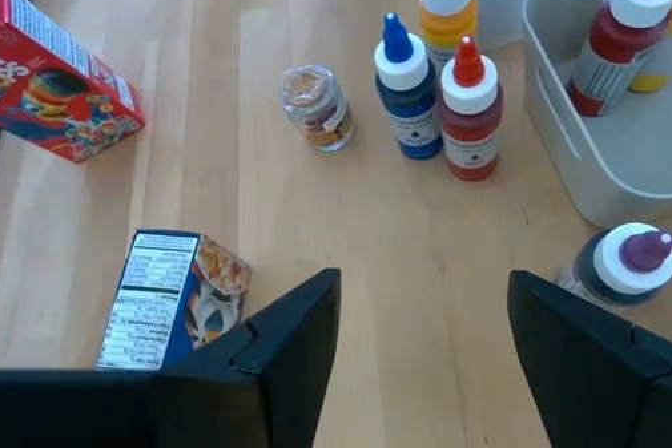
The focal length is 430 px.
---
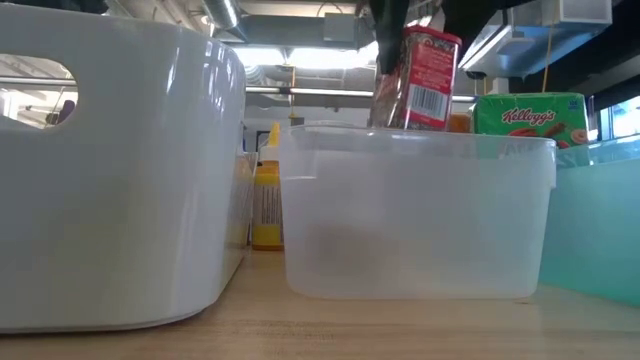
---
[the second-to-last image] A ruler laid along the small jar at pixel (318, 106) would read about 0.062 meters.
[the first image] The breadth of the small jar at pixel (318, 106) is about 0.040 meters.
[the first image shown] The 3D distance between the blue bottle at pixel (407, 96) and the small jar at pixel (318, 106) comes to 0.069 meters.
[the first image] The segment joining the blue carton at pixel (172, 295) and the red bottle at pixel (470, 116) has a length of 0.180 meters.
